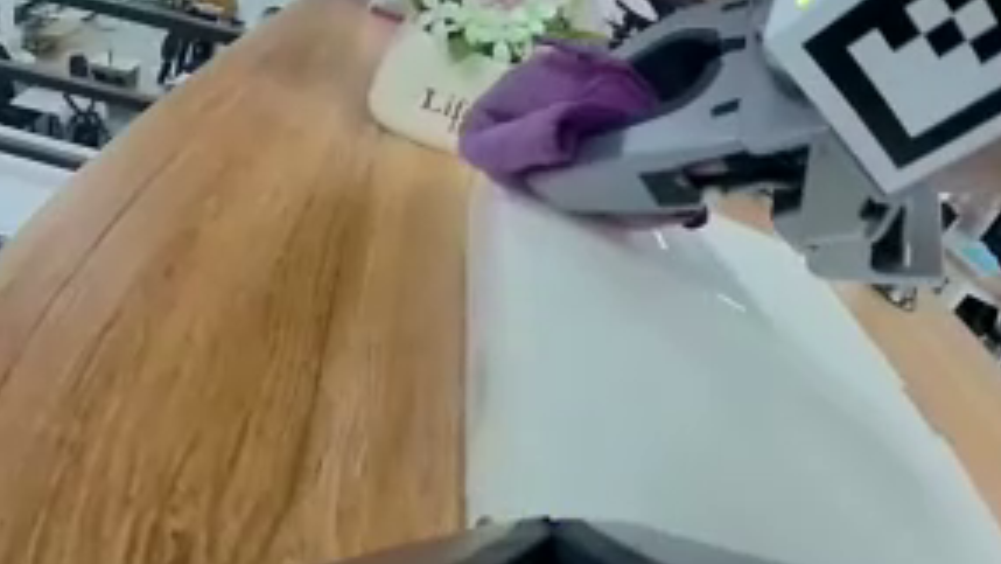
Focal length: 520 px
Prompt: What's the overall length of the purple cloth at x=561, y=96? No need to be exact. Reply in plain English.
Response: It's about 8 cm long.

